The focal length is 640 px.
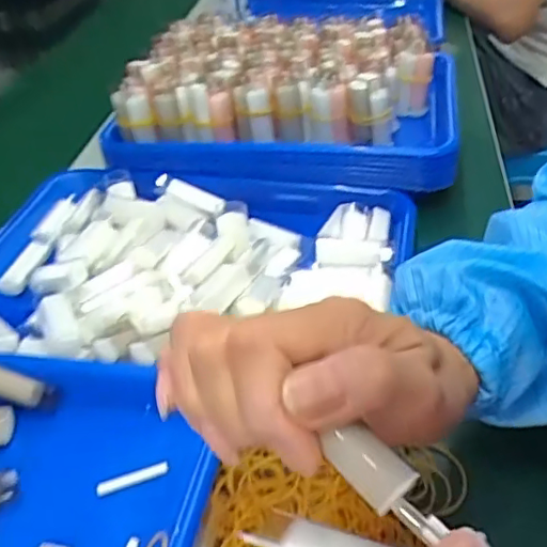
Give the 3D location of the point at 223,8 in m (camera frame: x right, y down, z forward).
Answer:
(-0.073, -0.396, 0.982)

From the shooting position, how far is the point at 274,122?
1.903 ft

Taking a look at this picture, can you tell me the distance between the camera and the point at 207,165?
57.4cm

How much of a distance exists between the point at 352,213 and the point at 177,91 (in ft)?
0.634

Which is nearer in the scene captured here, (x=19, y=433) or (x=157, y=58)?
(x=19, y=433)

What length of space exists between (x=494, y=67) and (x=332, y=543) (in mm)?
1124

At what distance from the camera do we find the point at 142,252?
18.27 inches

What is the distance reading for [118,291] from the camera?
438mm

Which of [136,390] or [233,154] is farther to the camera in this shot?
[233,154]

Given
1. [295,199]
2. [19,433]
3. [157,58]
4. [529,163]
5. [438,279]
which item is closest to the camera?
[438,279]

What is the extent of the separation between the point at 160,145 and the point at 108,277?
0.169 metres

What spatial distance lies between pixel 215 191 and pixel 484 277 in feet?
1.088

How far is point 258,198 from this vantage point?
1.855 feet

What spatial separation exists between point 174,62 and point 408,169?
25.1 cm

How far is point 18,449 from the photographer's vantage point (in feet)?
1.267

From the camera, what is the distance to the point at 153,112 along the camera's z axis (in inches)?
23.03

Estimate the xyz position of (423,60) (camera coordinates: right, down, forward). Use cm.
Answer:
(14.3, -20.3, 60.7)

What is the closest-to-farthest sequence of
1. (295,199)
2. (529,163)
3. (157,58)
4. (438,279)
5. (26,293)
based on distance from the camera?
(438,279) < (26,293) < (295,199) < (157,58) < (529,163)

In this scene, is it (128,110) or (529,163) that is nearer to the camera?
(128,110)

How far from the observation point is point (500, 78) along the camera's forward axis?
3.861 feet

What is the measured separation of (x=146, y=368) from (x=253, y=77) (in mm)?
311

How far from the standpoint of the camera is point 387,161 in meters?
0.547

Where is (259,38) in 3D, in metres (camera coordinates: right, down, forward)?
(-0.014, -0.238, 0.664)
